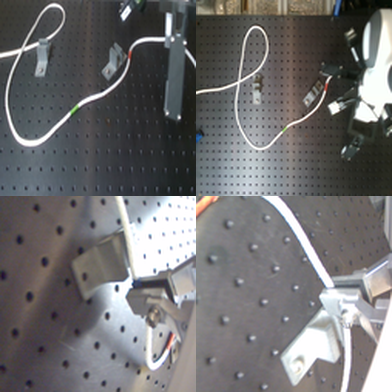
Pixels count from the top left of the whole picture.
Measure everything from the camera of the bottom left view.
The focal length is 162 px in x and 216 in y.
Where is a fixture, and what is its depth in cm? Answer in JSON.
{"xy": [100, 260], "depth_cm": 14.9}
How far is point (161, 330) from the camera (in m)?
0.22
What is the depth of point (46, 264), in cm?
13.5
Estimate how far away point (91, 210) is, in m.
0.15
